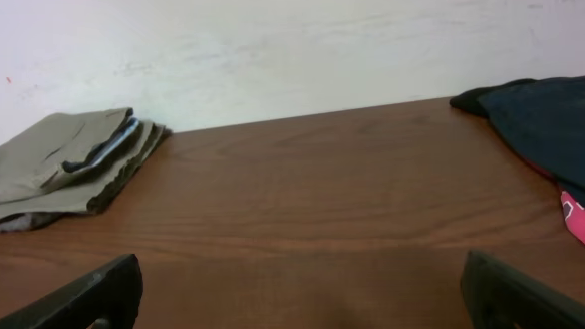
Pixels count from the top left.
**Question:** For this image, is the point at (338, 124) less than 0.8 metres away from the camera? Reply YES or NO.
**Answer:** YES

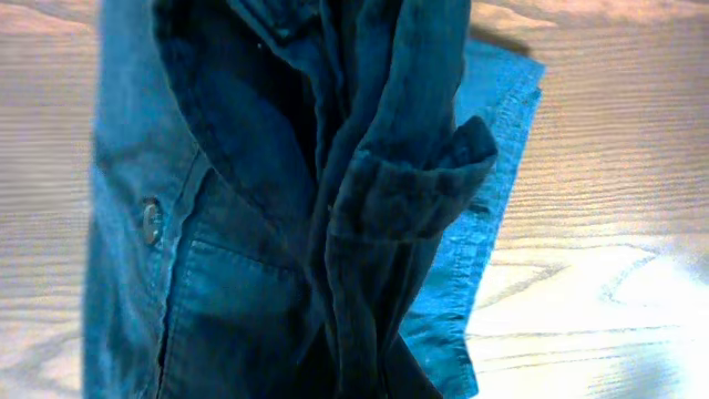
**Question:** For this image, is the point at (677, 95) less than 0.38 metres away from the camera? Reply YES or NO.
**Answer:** YES

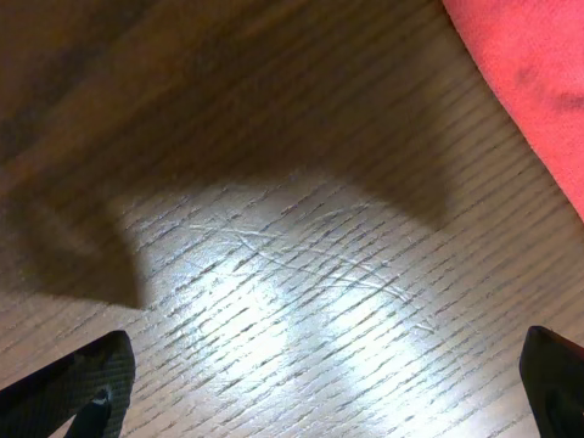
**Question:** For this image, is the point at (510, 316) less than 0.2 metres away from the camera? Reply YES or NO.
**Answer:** YES

